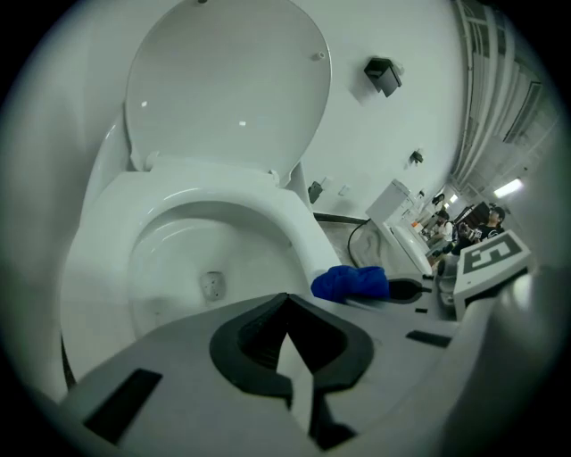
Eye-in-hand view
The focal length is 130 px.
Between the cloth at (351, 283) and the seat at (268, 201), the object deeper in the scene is the seat.
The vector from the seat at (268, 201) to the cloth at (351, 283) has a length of 7.3 in.
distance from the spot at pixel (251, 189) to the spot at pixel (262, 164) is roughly 3.2 in
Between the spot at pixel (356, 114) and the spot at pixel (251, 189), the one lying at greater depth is the spot at pixel (356, 114).
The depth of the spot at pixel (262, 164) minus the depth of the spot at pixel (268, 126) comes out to 1.8 in.
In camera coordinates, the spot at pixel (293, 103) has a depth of 8.6 in.
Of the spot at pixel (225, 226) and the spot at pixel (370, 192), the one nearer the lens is the spot at pixel (225, 226).
